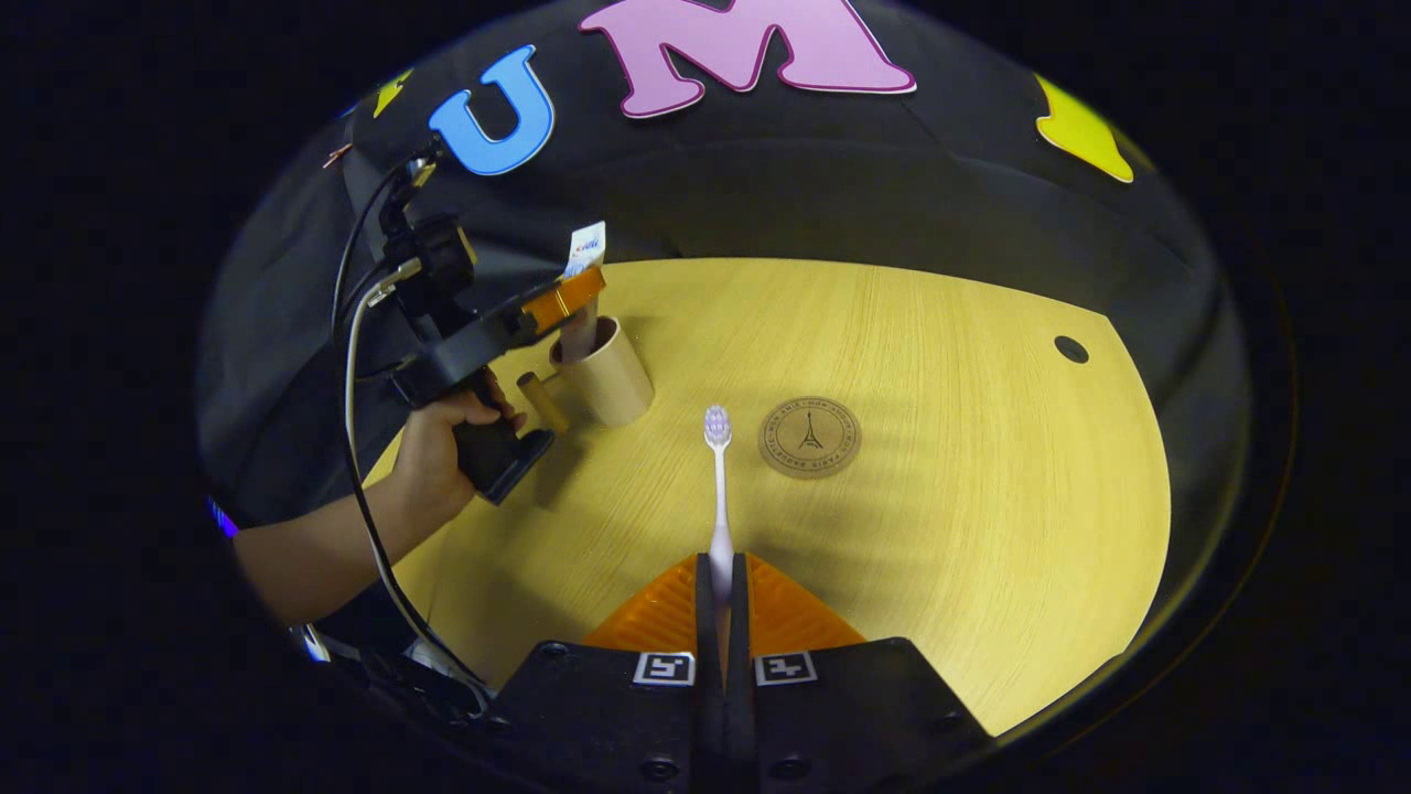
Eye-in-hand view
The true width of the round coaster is 9.3cm.
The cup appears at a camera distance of 32.6cm.
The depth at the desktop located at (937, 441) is 26.6cm.
